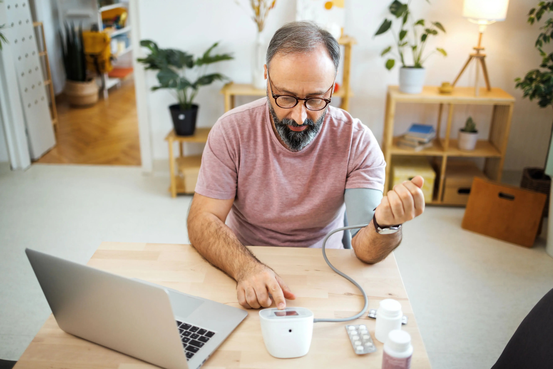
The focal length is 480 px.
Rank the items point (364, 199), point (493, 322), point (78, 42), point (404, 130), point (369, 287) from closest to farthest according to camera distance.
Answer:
1. point (369, 287)
2. point (364, 199)
3. point (493, 322)
4. point (404, 130)
5. point (78, 42)

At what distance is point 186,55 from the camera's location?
3.18 metres

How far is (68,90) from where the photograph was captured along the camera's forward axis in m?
5.22

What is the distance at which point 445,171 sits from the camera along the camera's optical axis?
3215 mm

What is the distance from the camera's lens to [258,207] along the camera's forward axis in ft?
4.73

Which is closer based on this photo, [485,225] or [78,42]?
[485,225]

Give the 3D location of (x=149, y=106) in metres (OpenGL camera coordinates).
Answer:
(-0.93, 0.57, -3.51)

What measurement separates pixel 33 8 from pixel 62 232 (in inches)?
119

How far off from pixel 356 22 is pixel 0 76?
2.53m

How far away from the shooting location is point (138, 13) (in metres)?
3.27

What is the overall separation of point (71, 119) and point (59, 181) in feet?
5.22

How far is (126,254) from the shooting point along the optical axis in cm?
125

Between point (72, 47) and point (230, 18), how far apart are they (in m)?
2.47

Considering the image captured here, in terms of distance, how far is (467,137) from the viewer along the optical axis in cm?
311

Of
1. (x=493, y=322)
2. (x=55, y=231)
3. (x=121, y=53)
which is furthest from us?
(x=121, y=53)

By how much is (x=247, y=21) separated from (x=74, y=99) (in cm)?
285

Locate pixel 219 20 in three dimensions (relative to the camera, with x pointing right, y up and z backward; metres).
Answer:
(-0.39, 1.11, -3.25)

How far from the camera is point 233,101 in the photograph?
339 centimetres

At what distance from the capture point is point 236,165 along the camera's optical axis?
4.66ft

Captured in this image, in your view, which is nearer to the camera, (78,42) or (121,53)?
(78,42)

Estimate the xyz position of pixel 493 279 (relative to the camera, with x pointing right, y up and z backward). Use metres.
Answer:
(1.09, -0.47, -2.40)

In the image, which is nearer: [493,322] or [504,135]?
[493,322]

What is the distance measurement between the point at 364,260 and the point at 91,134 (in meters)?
3.85
